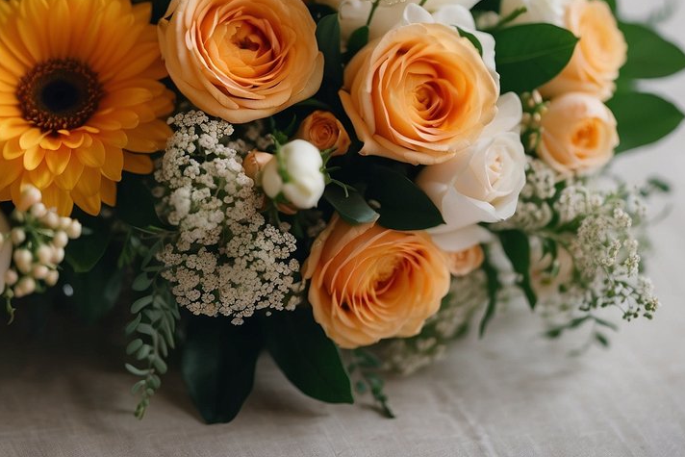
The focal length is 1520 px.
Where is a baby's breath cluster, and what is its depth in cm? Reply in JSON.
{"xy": [219, 227], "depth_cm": 59.2}
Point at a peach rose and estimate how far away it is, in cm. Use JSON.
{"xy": [241, 45], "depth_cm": 61.0}
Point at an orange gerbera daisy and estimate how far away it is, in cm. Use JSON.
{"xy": [56, 93], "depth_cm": 62.6}
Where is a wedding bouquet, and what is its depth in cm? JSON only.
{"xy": [187, 69], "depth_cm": 59.5}
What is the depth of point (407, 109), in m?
0.59
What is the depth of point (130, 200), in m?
0.61
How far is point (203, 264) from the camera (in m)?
0.59
